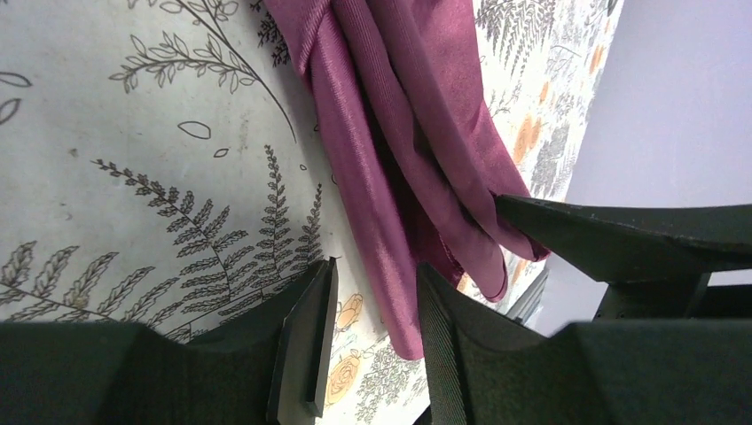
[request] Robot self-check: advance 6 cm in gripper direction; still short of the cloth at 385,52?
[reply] no
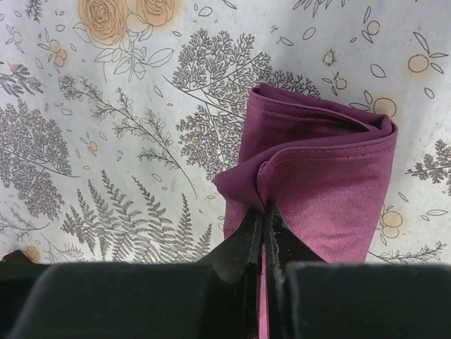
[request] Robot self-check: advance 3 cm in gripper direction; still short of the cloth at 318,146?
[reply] no
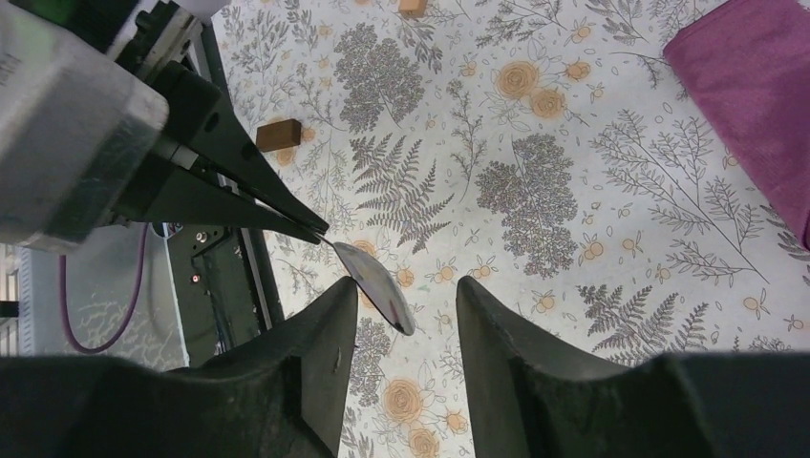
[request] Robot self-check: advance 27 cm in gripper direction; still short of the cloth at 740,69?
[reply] no
